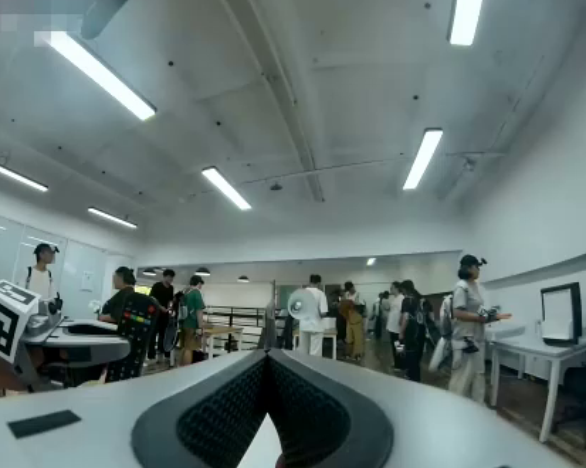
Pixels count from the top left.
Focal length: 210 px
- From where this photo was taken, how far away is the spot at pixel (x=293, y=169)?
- about 3840 mm
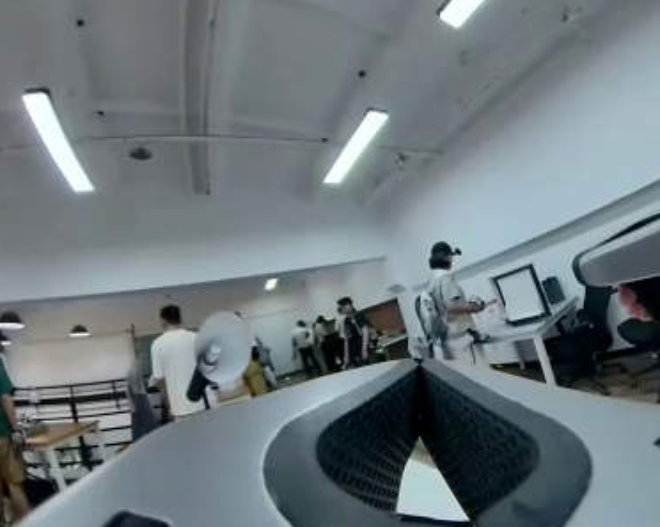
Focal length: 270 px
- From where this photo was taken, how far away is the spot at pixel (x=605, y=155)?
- about 1368 mm
